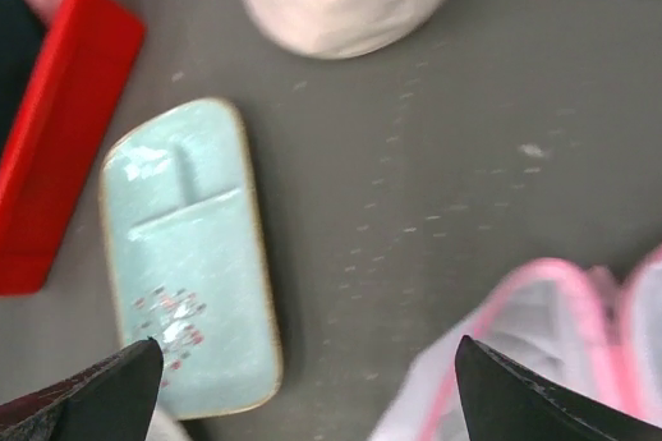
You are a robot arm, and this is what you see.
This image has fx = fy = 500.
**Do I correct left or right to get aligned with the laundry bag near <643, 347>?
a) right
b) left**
a

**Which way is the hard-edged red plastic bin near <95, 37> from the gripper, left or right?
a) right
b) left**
b

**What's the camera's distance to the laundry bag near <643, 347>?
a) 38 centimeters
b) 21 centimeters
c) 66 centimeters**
b

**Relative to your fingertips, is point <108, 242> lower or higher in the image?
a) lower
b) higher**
b

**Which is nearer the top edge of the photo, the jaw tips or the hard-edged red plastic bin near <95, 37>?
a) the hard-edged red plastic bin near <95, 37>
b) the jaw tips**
a

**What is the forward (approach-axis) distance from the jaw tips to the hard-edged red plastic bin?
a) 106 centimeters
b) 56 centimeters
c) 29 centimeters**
c

